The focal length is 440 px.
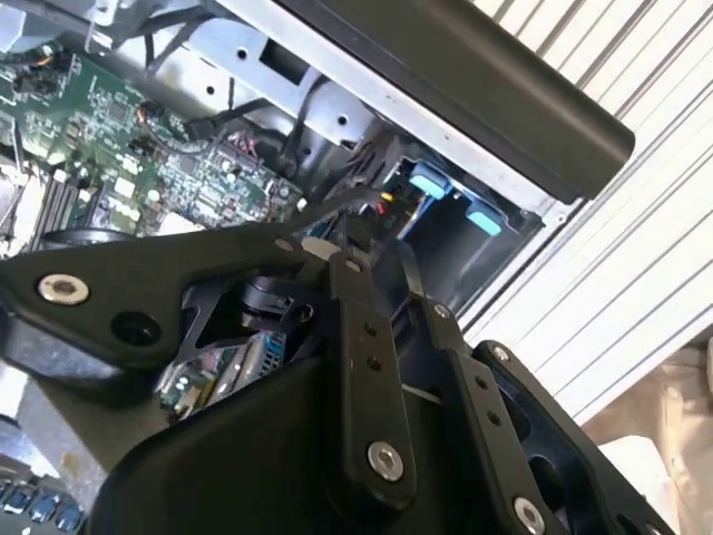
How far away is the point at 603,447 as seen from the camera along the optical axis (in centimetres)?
56.6

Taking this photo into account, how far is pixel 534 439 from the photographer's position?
0.321 feet

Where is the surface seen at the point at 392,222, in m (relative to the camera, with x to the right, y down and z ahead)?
(0.017, -0.020, 0.200)

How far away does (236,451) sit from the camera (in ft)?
0.205

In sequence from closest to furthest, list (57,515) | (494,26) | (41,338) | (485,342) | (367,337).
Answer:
(41,338)
(367,337)
(485,342)
(494,26)
(57,515)

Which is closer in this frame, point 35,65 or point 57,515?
point 35,65

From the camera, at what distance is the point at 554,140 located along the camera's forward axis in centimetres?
17.1

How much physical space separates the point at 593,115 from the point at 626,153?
0.067 feet

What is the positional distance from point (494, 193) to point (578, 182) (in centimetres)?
3.5

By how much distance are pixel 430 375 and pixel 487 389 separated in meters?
0.014

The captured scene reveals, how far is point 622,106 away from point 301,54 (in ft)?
0.896

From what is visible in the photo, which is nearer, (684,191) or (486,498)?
(486,498)

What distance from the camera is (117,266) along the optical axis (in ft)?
0.248

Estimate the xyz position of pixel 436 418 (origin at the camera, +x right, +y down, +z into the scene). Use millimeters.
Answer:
(16, 30, 86)

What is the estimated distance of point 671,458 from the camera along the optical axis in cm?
55.0

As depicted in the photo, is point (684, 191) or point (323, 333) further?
point (684, 191)

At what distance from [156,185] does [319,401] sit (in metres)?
0.314

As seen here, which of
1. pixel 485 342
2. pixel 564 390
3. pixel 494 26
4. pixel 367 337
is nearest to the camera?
pixel 367 337

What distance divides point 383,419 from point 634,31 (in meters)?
0.349

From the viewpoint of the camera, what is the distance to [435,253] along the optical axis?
290mm

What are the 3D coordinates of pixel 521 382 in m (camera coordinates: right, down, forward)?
(0.040, 0.028, 0.104)

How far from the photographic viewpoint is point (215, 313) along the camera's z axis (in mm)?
99

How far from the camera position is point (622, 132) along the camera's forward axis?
170 millimetres
